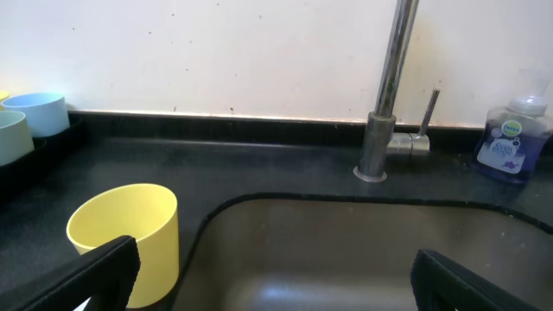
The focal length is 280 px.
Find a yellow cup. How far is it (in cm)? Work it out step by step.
Position in the image: (133, 211)
Edges: (100, 194), (176, 279)
Size in the image = √((176 - 100)² + (279 - 194)²) = 114 px
Physical size ≈ 9.8 cm
Distance from the camera = focal length × physical size / size in the image = 280 × 9.8 / 114 = 24.1 cm
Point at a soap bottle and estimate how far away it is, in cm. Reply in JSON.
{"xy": [519, 126], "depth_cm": 39.3}
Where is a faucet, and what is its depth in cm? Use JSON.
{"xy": [384, 142], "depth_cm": 37.9}
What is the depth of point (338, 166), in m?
0.436
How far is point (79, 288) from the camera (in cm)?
6.8
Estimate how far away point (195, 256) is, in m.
0.290
